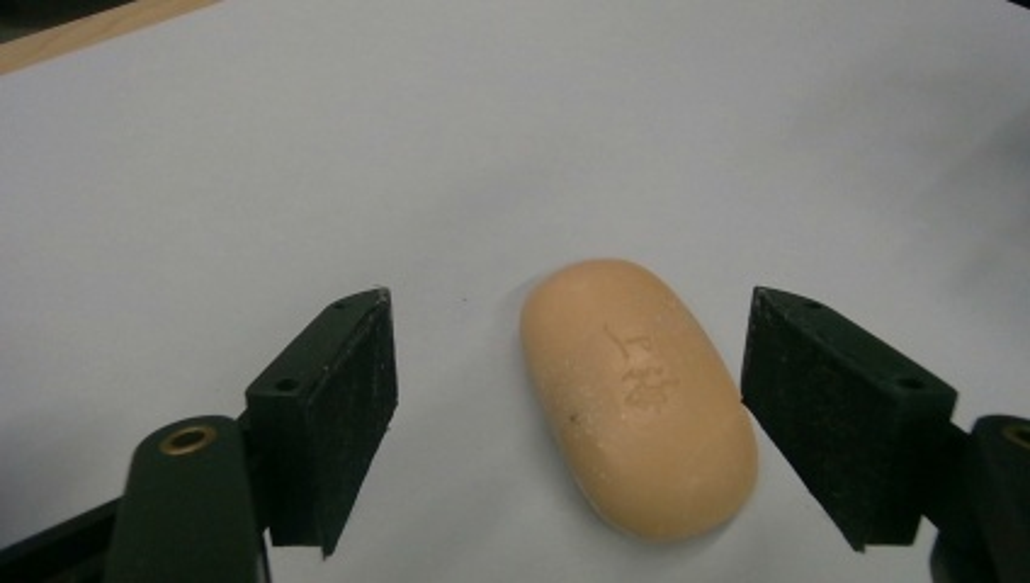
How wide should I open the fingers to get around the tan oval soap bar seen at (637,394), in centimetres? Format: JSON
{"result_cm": 5.6}
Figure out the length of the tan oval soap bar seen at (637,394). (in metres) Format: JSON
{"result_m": 0.089}
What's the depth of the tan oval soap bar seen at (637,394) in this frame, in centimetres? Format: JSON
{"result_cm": 15.0}
